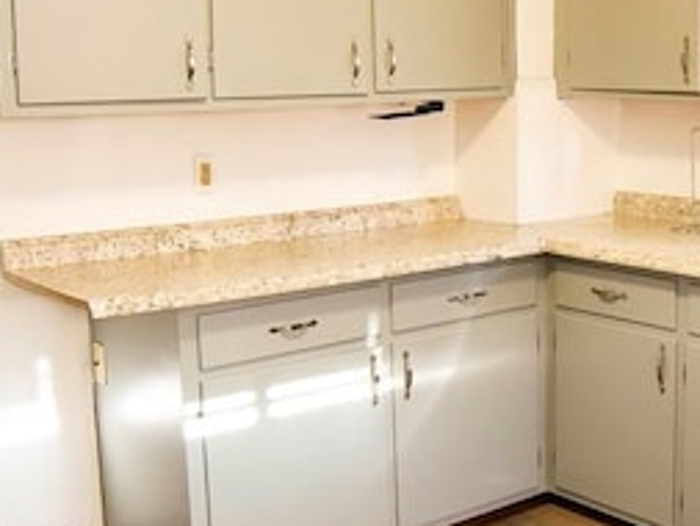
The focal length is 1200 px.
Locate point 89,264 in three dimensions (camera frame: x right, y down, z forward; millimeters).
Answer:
(-728, 3, 3601)

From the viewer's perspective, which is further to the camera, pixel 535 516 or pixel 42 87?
pixel 535 516

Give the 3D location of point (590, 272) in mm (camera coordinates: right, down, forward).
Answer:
(748, 31, 3680)

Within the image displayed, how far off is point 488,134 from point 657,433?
1220 mm

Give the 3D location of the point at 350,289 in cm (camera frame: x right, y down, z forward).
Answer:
(1, 7, 342)

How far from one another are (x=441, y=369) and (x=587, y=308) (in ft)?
1.66

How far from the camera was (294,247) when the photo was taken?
381 centimetres

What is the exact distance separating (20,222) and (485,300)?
4.42ft

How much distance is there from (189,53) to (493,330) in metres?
1.23

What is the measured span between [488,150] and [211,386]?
4.72 ft

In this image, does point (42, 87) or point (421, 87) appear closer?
point (42, 87)

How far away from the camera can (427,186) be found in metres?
4.26

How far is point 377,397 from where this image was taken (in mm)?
3507

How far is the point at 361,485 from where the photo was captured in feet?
11.5

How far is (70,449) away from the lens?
370 cm

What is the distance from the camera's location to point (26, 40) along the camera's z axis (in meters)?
3.18

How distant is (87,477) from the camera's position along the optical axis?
372cm

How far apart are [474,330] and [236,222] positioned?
32.3 inches

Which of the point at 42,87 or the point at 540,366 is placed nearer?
the point at 42,87

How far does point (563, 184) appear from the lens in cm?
417

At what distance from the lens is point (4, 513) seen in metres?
3.61
